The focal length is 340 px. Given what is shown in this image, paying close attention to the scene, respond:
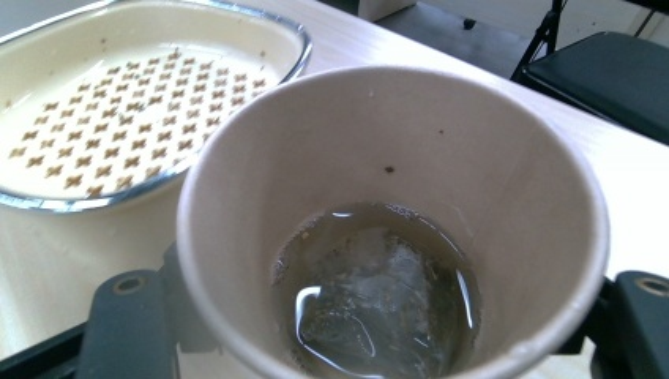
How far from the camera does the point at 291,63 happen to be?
0.169 metres

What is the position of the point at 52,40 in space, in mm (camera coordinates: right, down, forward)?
(-145, -77, 176)

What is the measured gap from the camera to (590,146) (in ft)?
0.996

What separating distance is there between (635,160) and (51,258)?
1.503 ft

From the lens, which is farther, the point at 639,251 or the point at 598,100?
the point at 598,100

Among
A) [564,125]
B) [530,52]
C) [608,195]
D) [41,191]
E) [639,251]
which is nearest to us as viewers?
[41,191]

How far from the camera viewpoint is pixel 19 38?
0.166 meters

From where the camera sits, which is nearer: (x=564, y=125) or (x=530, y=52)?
(x=564, y=125)

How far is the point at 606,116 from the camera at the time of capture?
2.498 feet

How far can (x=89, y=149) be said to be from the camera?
151mm

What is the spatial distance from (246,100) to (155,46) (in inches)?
3.18

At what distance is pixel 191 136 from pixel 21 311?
166mm

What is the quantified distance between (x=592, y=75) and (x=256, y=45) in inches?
36.93

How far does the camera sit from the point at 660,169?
28.3 cm

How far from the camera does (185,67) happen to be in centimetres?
19.6

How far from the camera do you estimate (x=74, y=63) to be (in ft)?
0.608

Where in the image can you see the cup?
(395, 220)

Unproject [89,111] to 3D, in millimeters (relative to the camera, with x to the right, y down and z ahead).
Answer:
(-121, -38, 168)

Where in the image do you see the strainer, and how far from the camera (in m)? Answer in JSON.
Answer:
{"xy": [119, 101], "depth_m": 0.177}
